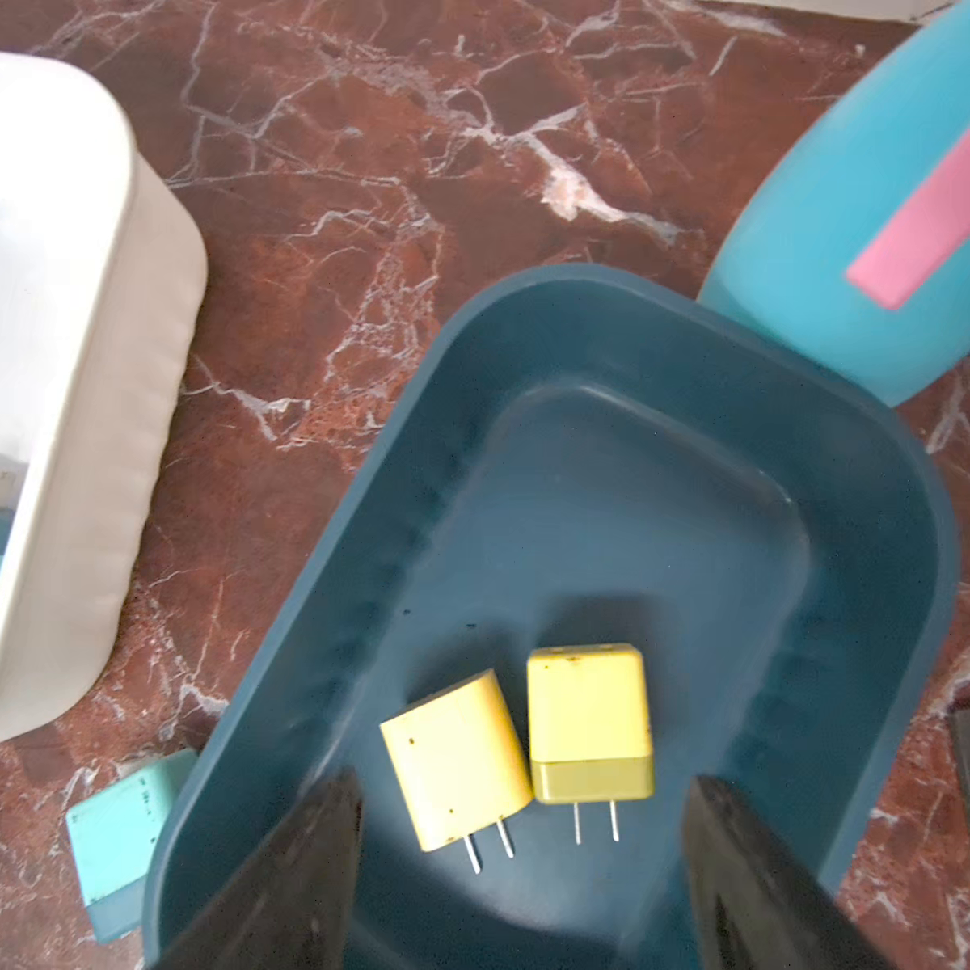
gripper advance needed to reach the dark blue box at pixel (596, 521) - 129 millimetres.
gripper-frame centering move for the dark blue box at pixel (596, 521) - Right 30 millimetres and down 22 millimetres.
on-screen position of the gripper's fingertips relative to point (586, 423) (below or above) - Below.
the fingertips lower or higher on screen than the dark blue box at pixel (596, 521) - Lower.
